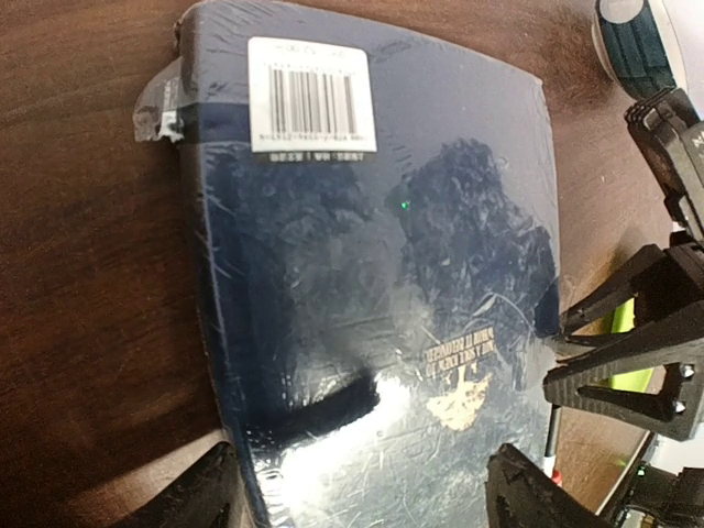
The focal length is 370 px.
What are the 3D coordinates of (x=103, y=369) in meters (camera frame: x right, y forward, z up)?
(-0.073, 0.086, -0.027)

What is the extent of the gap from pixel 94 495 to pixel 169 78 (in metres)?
0.125

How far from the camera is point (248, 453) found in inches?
3.37

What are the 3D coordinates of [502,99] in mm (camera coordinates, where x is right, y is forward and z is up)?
(55, 127, 69)

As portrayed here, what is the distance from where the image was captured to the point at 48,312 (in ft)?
0.251

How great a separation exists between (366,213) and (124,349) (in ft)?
0.257

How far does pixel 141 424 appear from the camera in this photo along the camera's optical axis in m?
0.092

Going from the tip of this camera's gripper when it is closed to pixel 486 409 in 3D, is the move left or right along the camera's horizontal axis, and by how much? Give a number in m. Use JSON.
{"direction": "right", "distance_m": 0.049}

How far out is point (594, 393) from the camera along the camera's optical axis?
13.7 cm

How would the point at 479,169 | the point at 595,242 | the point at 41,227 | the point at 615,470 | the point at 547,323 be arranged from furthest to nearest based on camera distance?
the point at 615,470 → the point at 595,242 → the point at 547,323 → the point at 479,169 → the point at 41,227

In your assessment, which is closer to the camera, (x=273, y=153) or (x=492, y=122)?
(x=273, y=153)

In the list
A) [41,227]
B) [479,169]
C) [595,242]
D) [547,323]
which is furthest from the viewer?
[595,242]

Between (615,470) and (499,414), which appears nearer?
(499,414)

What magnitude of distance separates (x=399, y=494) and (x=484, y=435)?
4.4cm

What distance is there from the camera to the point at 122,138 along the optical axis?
0.274 feet

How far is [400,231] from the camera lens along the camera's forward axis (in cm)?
10.5

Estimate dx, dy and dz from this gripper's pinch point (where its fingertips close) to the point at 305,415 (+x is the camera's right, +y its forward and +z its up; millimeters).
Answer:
(-16, 0, 16)

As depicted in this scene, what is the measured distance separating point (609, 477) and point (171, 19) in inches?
20.82

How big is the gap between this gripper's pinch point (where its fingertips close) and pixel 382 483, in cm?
2.4

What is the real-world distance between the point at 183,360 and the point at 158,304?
0.059ft

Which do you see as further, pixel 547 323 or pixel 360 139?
pixel 547 323

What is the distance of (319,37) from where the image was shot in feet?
0.288

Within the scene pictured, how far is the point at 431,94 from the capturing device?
0.108 meters

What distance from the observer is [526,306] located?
14.1 centimetres

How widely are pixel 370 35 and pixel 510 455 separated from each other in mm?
124

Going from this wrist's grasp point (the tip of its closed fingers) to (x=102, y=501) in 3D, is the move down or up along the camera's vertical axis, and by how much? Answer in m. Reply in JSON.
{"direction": "down", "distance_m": 0.020}

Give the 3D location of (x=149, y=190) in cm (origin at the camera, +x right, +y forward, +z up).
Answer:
(-5.9, 8.9, 2.3)
